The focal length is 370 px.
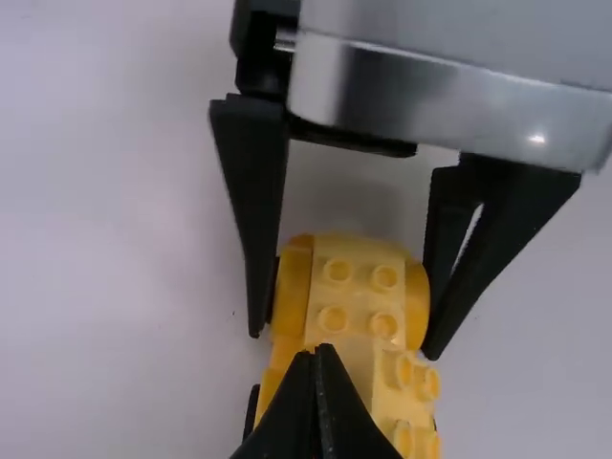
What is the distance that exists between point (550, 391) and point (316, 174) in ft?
0.469

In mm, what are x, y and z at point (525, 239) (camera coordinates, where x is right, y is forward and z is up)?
(62, 109, -2)

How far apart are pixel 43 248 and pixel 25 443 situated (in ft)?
0.239

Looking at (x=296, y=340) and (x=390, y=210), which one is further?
(x=390, y=210)

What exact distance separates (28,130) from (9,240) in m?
0.060

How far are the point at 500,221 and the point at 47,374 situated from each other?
0.163 metres

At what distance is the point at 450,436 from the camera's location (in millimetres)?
144

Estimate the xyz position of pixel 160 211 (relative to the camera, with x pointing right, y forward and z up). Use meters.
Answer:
(-0.070, 0.170, 0.010)

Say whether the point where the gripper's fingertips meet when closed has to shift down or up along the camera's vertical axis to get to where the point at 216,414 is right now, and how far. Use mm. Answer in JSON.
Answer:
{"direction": "down", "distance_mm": 32}

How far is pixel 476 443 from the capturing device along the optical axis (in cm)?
14.4

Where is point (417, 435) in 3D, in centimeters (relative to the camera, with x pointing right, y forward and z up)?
(2.9, 10.5, -5.7)

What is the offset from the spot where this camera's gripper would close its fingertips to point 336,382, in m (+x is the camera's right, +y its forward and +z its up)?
(0.004, -0.022, 0.005)

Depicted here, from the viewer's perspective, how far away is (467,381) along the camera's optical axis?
0.154 metres

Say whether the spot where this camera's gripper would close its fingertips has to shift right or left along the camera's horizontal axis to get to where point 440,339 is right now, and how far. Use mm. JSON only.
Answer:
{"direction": "right", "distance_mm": 43}

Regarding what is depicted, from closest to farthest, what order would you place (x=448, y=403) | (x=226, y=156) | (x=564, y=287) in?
1. (x=226, y=156)
2. (x=448, y=403)
3. (x=564, y=287)

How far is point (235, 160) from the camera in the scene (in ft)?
0.326

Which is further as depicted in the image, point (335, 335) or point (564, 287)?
point (564, 287)

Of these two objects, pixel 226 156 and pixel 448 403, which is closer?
pixel 226 156

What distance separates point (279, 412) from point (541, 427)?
141mm

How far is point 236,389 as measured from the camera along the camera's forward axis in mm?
141

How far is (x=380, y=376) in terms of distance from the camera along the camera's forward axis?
105mm

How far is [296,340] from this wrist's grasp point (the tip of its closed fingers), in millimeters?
27

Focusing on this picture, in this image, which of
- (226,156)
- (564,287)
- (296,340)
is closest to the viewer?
(226,156)

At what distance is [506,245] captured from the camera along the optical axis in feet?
0.359

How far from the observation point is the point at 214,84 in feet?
0.686

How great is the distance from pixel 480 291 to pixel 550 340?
0.080m

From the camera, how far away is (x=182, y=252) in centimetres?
16.2
